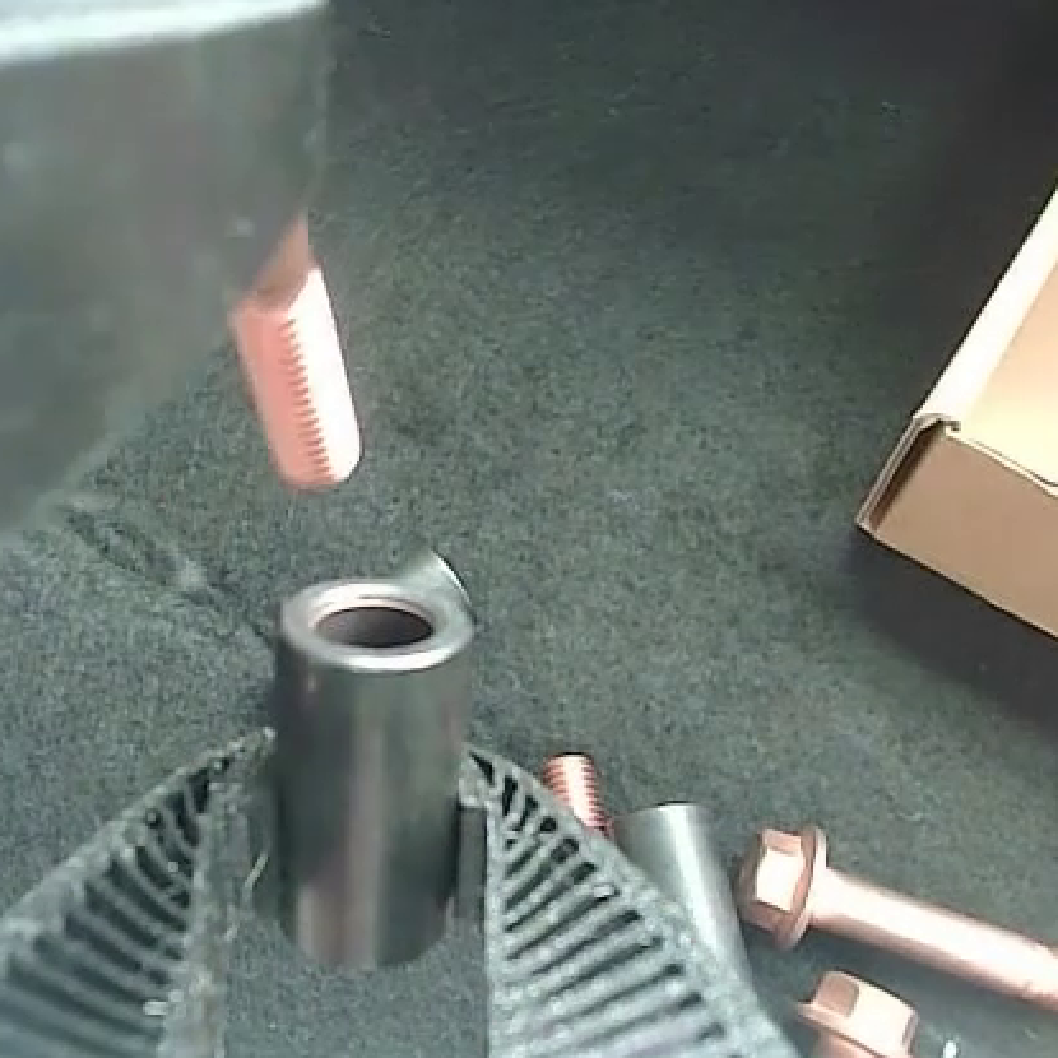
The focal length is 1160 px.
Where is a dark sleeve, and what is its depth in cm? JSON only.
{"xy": [378, 727], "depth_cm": 10.8}
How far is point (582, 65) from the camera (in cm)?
28.9
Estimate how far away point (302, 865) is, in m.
0.118
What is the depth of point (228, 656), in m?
0.228
